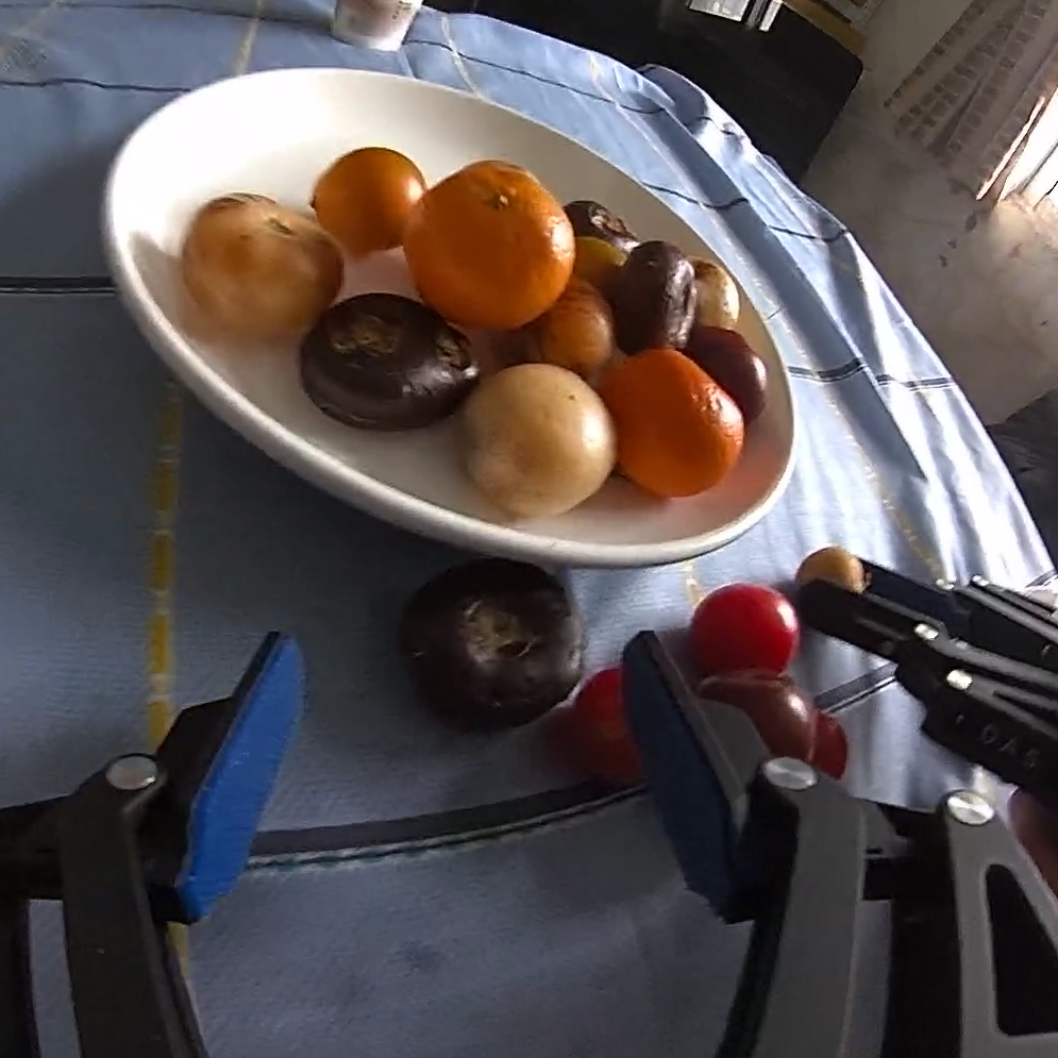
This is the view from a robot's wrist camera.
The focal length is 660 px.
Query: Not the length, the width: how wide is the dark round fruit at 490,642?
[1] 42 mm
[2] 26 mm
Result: 1
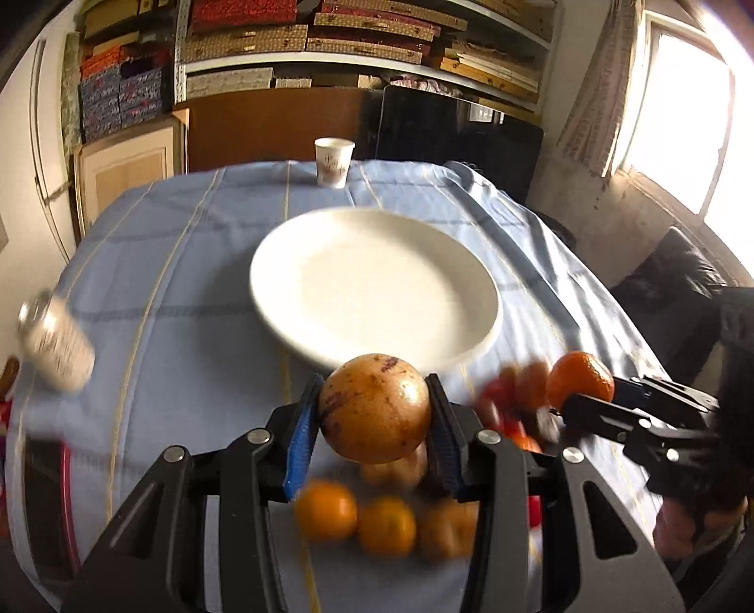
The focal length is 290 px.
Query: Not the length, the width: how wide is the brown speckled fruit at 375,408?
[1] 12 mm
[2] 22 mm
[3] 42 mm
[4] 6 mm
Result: 3
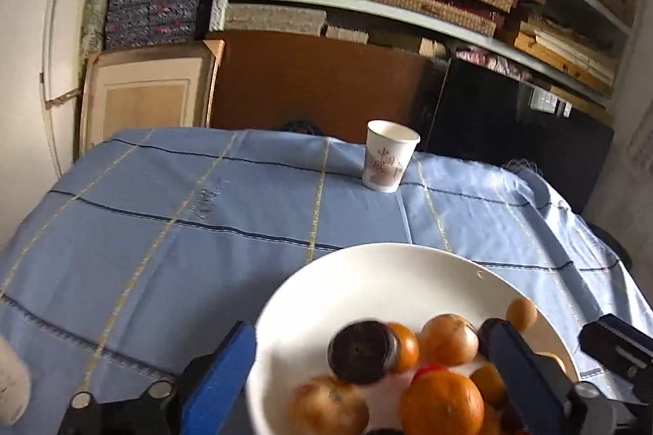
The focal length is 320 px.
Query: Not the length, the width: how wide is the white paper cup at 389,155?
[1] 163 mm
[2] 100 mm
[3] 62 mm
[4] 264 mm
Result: 3
